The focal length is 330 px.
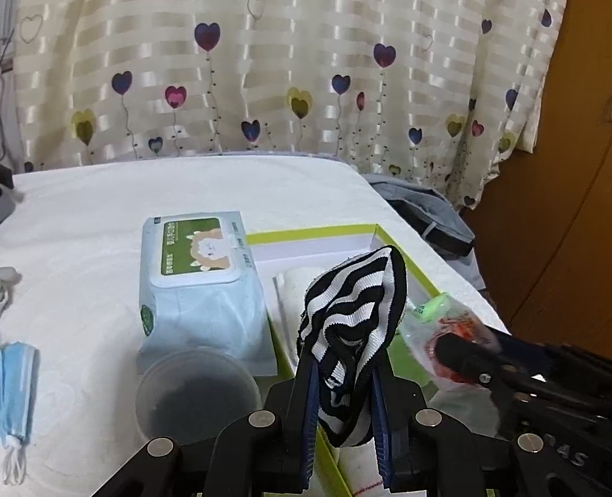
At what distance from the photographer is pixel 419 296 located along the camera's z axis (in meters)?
0.31

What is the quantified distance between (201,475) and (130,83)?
26.58 inches

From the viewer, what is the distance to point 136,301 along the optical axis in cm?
26.9

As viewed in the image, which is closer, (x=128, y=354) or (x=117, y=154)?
(x=128, y=354)

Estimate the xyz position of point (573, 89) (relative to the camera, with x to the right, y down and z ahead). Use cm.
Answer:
(72.5, -46.6, 62.7)

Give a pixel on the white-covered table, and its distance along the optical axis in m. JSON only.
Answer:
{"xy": [87, 246], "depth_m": 0.314}

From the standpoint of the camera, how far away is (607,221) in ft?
1.96

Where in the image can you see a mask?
(11, 386)

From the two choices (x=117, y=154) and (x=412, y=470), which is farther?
(x=117, y=154)

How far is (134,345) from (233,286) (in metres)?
0.11

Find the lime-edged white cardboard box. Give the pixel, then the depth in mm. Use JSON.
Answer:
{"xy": [336, 230], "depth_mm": 348}

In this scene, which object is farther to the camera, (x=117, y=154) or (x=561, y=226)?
(x=561, y=226)

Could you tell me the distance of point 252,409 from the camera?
157 millimetres

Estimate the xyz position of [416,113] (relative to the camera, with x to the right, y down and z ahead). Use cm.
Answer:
(28.8, -36.5, 81.0)

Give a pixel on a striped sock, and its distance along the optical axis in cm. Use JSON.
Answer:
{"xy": [352, 311], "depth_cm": 10.9}

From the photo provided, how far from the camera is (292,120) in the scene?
0.74 m

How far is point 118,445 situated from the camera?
168mm

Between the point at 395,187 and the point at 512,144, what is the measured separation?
0.44 m

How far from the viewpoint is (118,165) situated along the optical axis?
465 mm

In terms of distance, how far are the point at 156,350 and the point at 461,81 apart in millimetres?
950

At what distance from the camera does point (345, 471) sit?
0.15 meters
